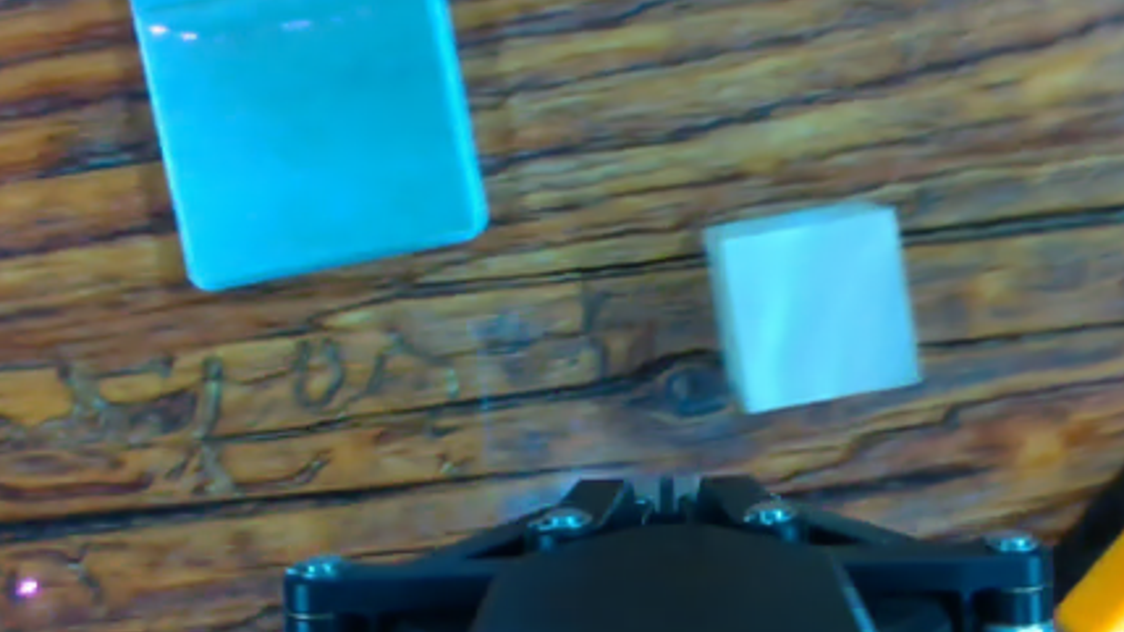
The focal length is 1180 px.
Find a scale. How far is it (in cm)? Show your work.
Position in the image: (289, 6)
Endpoints: (155, 118), (456, 59)
Apparent span = √((456 - 155)² + (118 - 59)²) = 307 px
Real span ≈ 10.7 cm
Distance = focal length × real span / apparent span = 1180 × 10.7 / 307 = 41.1 cm
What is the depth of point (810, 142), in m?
0.45
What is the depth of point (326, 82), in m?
0.42
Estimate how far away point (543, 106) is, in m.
0.44
